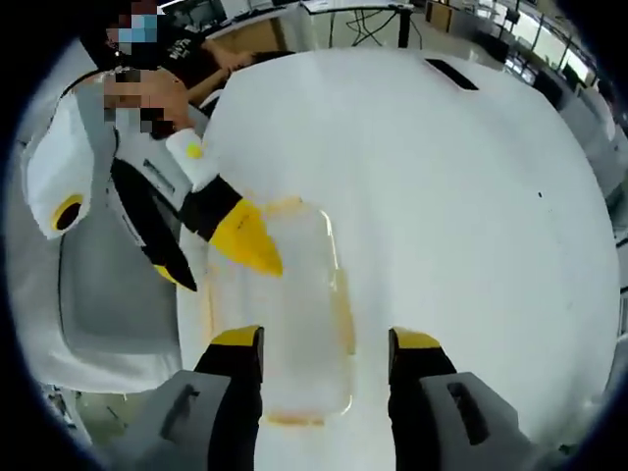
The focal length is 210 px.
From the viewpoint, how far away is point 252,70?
15.40 inches

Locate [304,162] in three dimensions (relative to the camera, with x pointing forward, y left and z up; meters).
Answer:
(0.258, 0.020, 0.099)

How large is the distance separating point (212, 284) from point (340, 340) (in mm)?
164

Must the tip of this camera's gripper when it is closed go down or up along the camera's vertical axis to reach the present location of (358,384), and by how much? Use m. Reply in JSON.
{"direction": "down", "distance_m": 0.093}

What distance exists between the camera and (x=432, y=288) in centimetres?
19.1

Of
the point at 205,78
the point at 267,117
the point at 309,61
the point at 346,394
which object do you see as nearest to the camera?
the point at 346,394

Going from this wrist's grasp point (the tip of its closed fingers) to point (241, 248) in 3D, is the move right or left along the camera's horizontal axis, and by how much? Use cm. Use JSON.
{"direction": "left", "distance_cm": 5.0}

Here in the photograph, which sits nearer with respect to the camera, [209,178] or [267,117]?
[209,178]

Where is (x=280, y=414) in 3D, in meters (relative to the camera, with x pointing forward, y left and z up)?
(0.168, 0.045, -0.198)

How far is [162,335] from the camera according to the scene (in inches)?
7.79

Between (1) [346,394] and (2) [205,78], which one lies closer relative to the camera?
(1) [346,394]

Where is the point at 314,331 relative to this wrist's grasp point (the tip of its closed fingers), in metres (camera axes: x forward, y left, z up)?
(0.068, 0.017, -0.038)

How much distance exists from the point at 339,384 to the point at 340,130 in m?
0.319

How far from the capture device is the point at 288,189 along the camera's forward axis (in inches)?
9.77

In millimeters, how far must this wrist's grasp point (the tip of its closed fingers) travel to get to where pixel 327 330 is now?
76

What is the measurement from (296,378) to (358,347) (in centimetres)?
7.3

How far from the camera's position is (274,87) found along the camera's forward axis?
0.335 metres

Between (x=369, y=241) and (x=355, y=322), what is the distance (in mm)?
85

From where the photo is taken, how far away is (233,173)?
0.272m

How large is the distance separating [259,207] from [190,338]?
0.637ft

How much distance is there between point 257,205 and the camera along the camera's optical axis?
0.248m

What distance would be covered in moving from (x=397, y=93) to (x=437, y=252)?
28.8 cm

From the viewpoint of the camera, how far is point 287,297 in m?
0.210

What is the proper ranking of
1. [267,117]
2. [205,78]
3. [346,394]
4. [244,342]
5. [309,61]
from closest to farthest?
[244,342] → [346,394] → [267,117] → [309,61] → [205,78]

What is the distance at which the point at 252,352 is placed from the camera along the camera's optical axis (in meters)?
0.073

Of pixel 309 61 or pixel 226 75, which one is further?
pixel 226 75

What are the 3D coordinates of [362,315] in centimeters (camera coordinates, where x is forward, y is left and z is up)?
(19.4, -4.2, -7.6)
